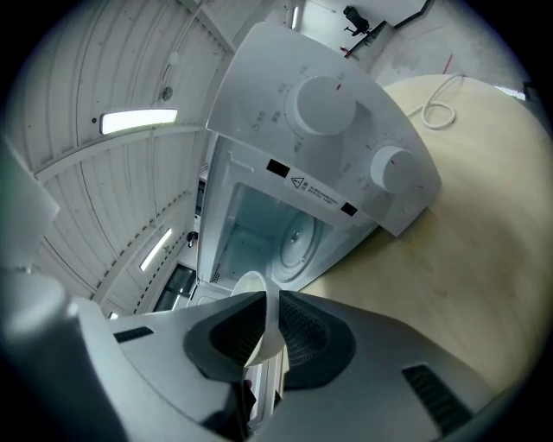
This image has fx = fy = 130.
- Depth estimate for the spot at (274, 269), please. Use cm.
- 39.4 cm.
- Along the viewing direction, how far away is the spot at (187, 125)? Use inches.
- 77.8 in.
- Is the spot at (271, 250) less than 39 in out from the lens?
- Yes.
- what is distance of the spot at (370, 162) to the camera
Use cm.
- 9.0 cm.
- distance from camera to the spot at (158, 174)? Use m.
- 1.999 m.
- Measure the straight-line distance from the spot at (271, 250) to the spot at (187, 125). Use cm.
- 314.6 cm.
